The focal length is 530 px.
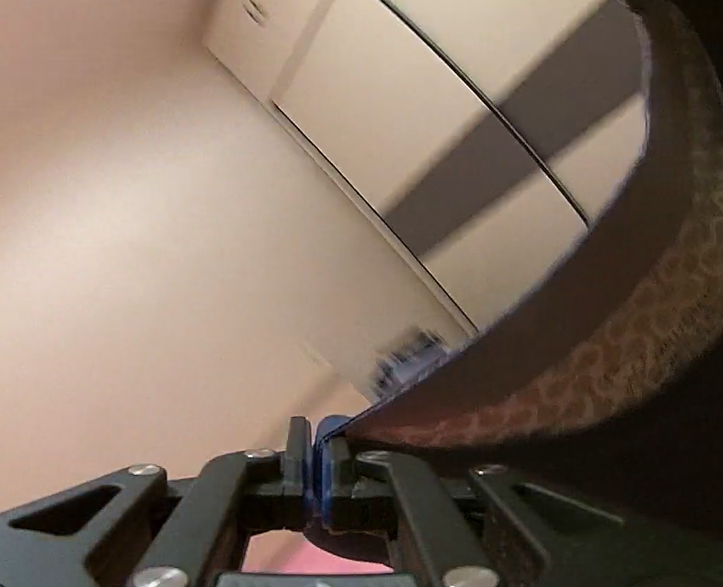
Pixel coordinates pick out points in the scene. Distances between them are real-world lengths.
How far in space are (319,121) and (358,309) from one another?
3.071ft

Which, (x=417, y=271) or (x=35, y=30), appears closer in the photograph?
(x=35, y=30)

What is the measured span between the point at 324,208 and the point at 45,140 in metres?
1.40

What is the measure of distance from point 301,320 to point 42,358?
3.639 ft

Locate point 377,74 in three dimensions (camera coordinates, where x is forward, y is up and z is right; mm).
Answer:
(2177, 953, 80)

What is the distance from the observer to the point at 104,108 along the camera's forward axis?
86.98 inches

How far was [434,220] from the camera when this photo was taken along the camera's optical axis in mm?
2405

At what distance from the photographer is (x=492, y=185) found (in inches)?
84.12

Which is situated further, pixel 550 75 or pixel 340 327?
pixel 340 327

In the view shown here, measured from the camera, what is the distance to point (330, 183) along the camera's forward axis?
2704mm

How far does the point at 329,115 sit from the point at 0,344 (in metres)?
1.77

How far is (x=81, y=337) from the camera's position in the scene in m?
1.81

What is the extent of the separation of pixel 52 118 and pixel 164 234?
2.671 feet

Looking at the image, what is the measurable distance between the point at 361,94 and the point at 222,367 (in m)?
1.33

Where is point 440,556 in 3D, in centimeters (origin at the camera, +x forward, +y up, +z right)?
(6.7, -3.7, 1.2)

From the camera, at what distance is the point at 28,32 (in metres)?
1.67

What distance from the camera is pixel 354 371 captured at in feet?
7.71

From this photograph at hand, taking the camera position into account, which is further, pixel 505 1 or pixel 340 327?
pixel 340 327

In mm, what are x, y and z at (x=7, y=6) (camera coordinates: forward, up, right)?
(1476, 1129, -1328)

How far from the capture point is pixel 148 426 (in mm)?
1820

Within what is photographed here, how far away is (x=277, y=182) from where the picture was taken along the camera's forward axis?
2.54m
